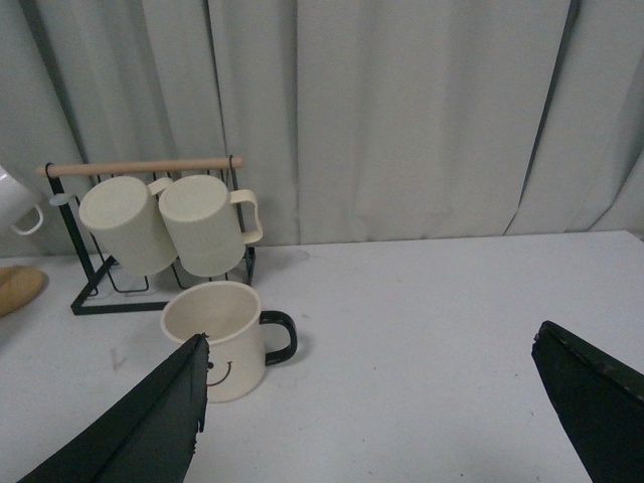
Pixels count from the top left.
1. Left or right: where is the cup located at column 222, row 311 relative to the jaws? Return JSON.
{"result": "left"}
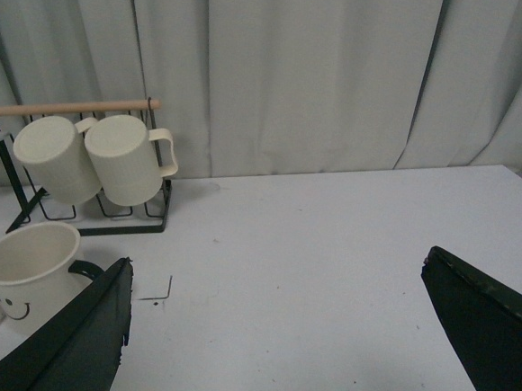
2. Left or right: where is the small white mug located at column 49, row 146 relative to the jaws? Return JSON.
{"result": "left"}
